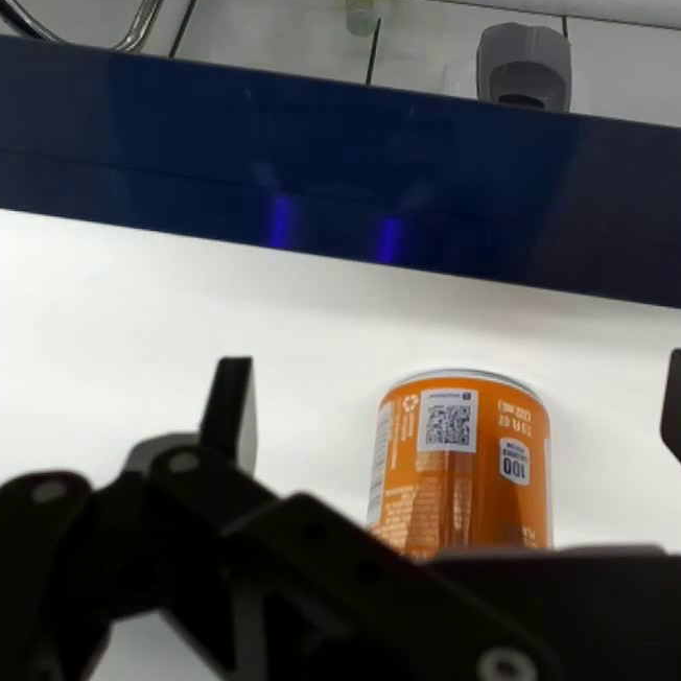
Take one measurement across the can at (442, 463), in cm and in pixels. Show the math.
True span: about 5.4 cm
Endpoints: (373, 464), (549, 463)
Span in the image = sqrt((549 - 373)^2 + (464 - 463)^2) = 176 px
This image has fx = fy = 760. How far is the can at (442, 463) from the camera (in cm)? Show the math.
Depth = focal length * true span / span in the image = 760 * 5.4 / 176 = 23.3 cm
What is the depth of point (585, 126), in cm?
24.2
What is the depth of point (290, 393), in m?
0.273
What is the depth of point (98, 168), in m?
0.221
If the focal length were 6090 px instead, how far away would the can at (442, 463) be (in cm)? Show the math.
Depth = focal length * true span / span in the image = 6090 * 5.4 / 176 = 186.9 cm
